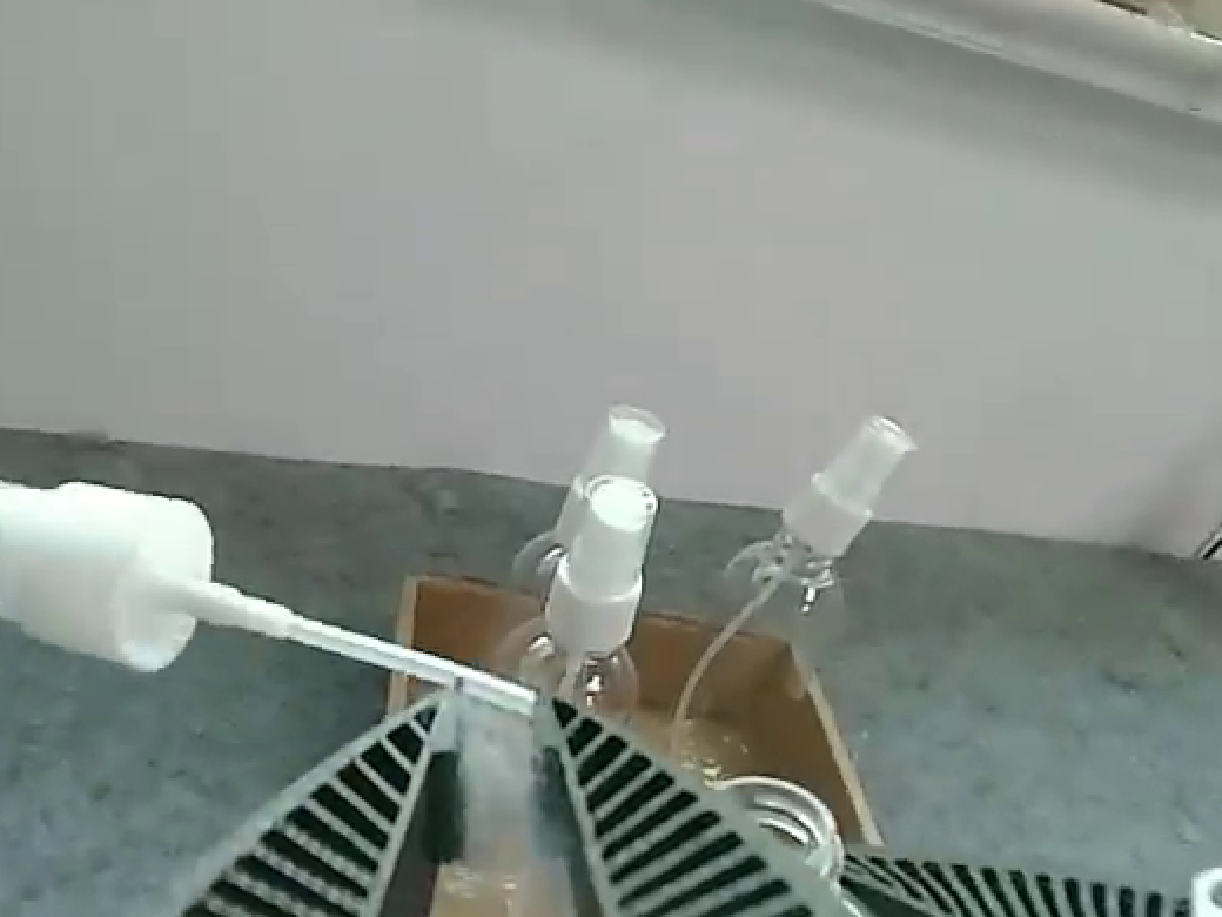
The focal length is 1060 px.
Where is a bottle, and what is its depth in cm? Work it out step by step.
Position in the image: (626, 447)
Opposite edges: (530, 597), (648, 413)
Size in the image = sqrt((648 - 530)^2 + (597 - 413)^2) = 219 px
True size: about 6.3 cm
Distance = focal length * true size / size in the image = 1060 * 6.3 / 219 = 30.5 cm
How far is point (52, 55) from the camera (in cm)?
38.0
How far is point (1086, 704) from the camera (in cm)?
48.7
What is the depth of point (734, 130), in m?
0.44
